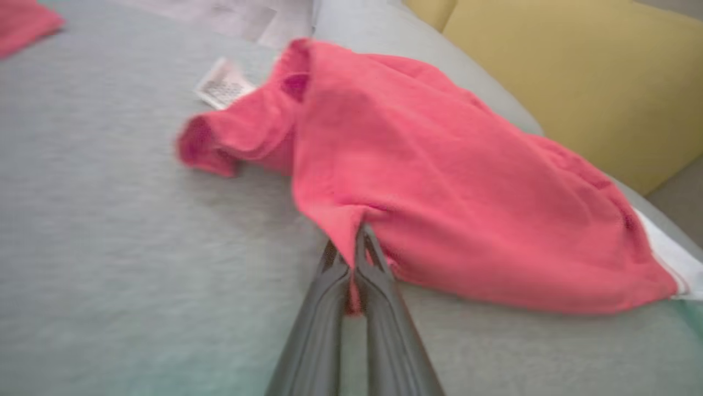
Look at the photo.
(1) Could you estimate how far point (194, 193) is from the camera? I need it in cm.
Solution: 11.7 cm
(2) which is deeper point (125, 187) or point (587, 368)
Solution: point (587, 368)
(3) Depth estimate for point (79, 66), please. I need it in cm.
Solution: 14.5 cm
(4) Checking: how far is point (105, 122) from my camera right now? I need it in cm.
Solution: 12.5 cm
(5) Looking at this photo, what's the depth of point (472, 359)? I need it in cm.
Solution: 11.6 cm
(6) what depth is point (144, 238) at
I need it in cm.
Solution: 9.7 cm
(7) Distance from point (105, 122) to point (472, 359)? I need it in cm.
Solution: 20.3 cm
